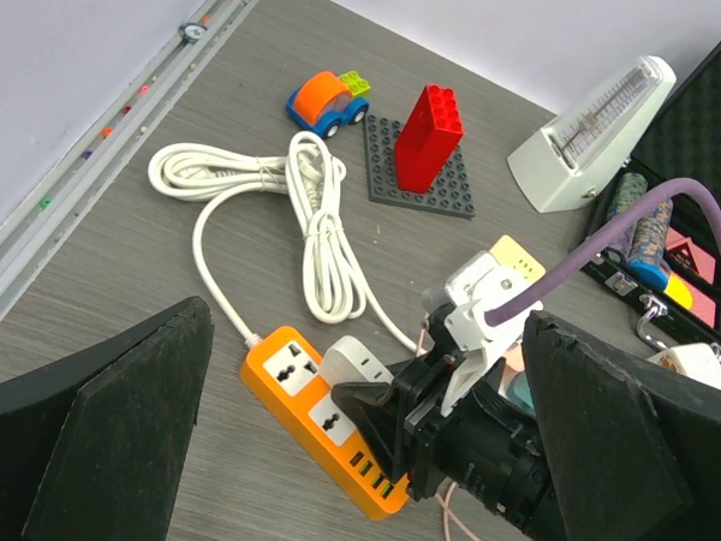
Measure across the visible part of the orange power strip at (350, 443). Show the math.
Physical size ≈ 16.1 cm
Endpoints: (259, 344), (404, 502)
Size in pixels = sqrt((404 - 259)^2 + (502 - 344)^2) = 214 px
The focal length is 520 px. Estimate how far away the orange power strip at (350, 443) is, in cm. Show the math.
Distance from the camera = focal length * physical size / size in pixels = 520 * 16.1 / 214 = 39.1 cm
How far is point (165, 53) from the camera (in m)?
0.639
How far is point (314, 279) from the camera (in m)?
0.455
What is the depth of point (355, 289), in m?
0.488
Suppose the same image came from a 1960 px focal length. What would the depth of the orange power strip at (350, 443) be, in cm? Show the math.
Distance from the camera = focal length * physical size / size in pixels = 1960 * 16.1 / 214 = 147.5 cm
